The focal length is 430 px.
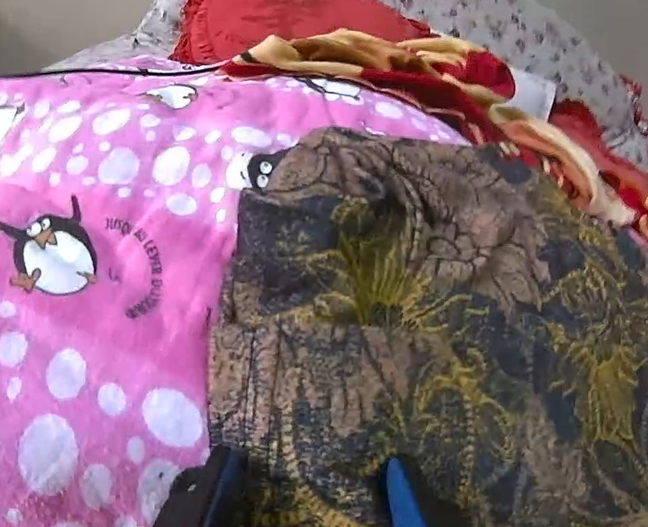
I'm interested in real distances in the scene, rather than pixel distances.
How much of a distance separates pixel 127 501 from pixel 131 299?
0.067 m

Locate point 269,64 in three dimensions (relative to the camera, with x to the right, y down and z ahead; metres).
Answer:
(-0.035, -0.138, 0.265)

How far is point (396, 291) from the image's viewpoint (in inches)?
6.36

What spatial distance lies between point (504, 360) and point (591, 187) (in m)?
0.241

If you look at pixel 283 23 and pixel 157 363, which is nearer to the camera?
pixel 157 363

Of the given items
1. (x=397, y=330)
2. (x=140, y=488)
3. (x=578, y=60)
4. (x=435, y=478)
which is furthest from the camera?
(x=578, y=60)

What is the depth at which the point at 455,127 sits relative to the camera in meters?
0.308

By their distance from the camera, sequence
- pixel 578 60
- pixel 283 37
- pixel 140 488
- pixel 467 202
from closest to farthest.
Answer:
1. pixel 140 488
2. pixel 467 202
3. pixel 283 37
4. pixel 578 60

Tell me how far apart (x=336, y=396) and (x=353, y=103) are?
0.678 feet

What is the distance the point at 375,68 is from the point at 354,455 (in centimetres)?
27.2

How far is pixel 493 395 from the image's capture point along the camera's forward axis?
142 millimetres

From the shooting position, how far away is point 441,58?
33.0 cm

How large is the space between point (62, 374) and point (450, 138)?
0.266 meters

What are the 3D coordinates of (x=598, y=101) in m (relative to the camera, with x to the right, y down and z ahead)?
(0.644, -0.425, 0.804)

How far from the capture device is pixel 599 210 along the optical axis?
32.1 centimetres

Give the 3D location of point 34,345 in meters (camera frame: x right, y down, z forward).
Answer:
(-0.084, 0.020, 0.100)

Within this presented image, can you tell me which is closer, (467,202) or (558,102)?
(467,202)

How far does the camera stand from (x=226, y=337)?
121 millimetres

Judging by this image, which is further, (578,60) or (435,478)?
(578,60)

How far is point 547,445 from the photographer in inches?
5.29

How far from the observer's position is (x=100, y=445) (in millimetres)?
90

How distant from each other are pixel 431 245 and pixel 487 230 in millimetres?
33

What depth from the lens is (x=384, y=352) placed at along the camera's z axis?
132 mm
